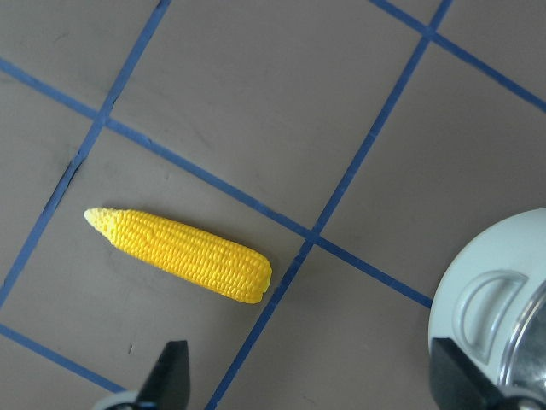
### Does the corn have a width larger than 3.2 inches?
no

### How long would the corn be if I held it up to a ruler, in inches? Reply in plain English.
The length of the corn is about 7.2 inches.

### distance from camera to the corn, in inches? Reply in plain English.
The corn lies at roughly 14.0 inches from the camera.

